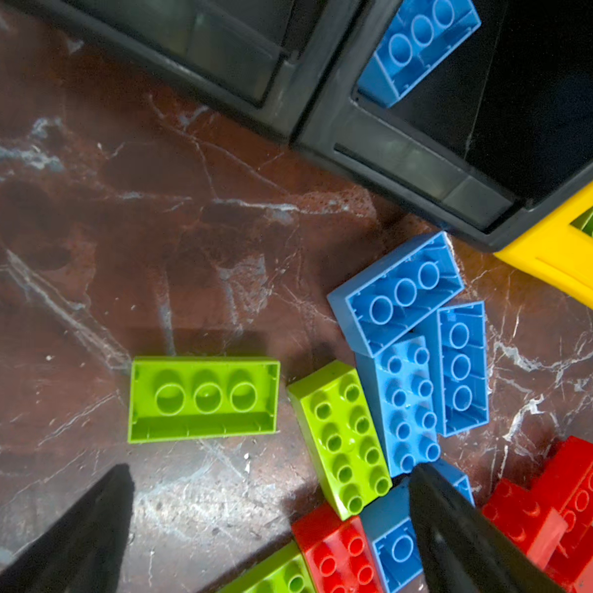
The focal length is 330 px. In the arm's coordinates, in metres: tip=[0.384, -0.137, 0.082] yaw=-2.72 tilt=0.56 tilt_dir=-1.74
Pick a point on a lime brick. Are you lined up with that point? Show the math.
Lime brick: at (204, 399)
Where the gripper would land: (227, 410)
Gap right in the image ≈ -0.009 m
Gap up in the image ≈ 0.006 m
Image right, in the arm's axes = (cos(yaw), sin(yaw)) = (cos(-2.72), sin(-2.72)) = (-0.912, -0.409)
Image up, in the arm's axes = (-sin(yaw), cos(yaw)) = (0.409, -0.912)
Move = gap right × image right + gap up × image up = -0.009 × (-0.912, -0.409) + 0.006 × (0.409, -0.912) = (0.011, -0.002) m
Target = tip + move = (0.384, -0.137) + (0.011, -0.002) = (0.395, -0.139) m
Distance to move = √(0.011² + (-0.002)²) = 0.011 m
Lined up (within 0.02 m)? 0.011 < 0.02, so yes
